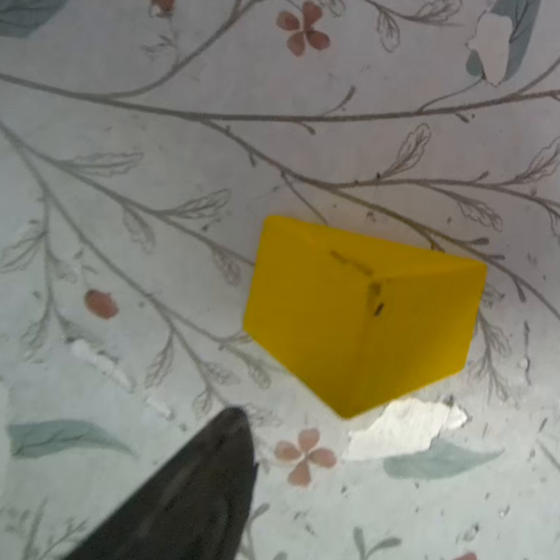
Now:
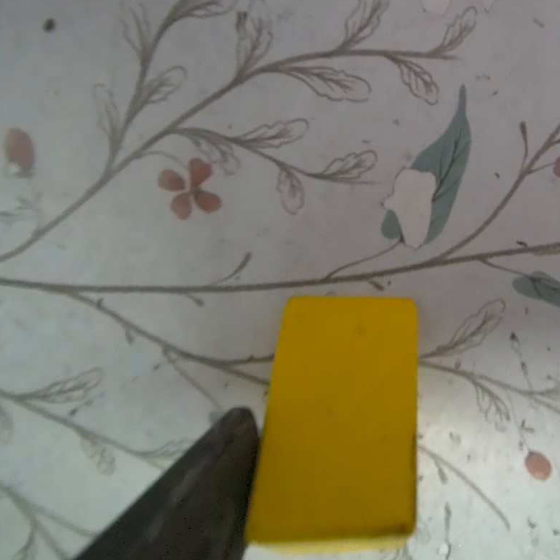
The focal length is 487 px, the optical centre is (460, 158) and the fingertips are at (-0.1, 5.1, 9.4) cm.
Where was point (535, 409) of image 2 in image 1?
out of view
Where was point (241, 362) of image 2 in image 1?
[347, 185]
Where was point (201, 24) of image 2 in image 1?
out of view
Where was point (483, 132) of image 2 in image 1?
out of view
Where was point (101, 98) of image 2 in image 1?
out of view
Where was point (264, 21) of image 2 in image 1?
out of view
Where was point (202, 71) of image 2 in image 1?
out of view
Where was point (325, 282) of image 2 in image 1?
[418, 114]
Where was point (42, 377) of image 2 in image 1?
[179, 195]
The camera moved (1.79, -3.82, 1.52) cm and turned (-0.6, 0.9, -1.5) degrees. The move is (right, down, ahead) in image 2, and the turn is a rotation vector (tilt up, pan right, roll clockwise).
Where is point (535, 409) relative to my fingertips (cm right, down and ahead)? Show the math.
In image 1: out of view, so can't triangulate
Estimated depth ≈ 11.9 cm
Right of the camera ≈ 1.9 cm
Down from the camera ≈ 5.8 cm
From the fingertips = (right, down, depth) - fingertips = (1.9, 5.8, 11.9) - (-0.1, 5.1, 9.4) = (2.0, 0.7, 2.5) cm
Between the fingers? no
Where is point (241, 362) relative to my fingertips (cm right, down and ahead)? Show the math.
In image 1: (347, 185)
Lens distortion: small
Corrected for the turn = (347, 185) rotated by (0.6, -0.9, 1.5) degrees = (338, 177)
Disparity in y = 177 - 362 = -185 px
Pixels from centre = 177 - 158 = 19 px
Depth = (focal length × move down - pixels from centre × move ahead) / disparity = (487 × (-3.82) - 19 × 1.52) / (-185) = (-1860.34 - 28.88) / (-185) = -1889.22 / (-185) = 10.2 cm
Right of the camera ≈ -4.5 cm
Down from the camera ≈ 4.0 cm
From the fingertips = (right, down, depth) - fingertips = (-4.5, 4.0, 10.2) - (-0.1, 5.1, 9.4) = (-4.4, -1.1, 0.8) cm
Between the fingers? maybe
